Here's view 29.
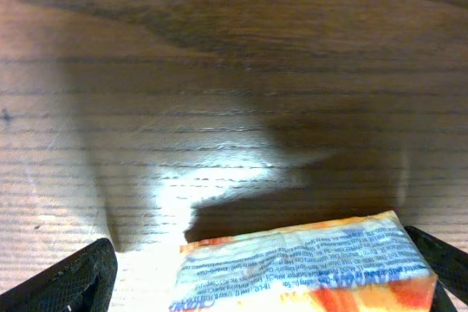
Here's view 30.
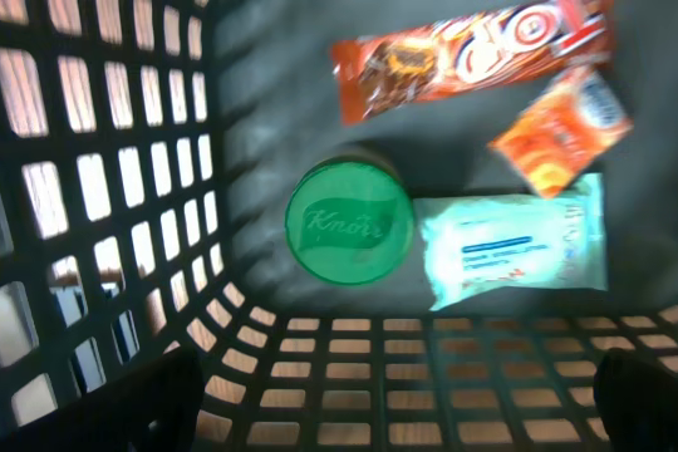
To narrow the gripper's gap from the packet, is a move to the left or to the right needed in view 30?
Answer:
Right.
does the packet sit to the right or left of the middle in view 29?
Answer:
Right.
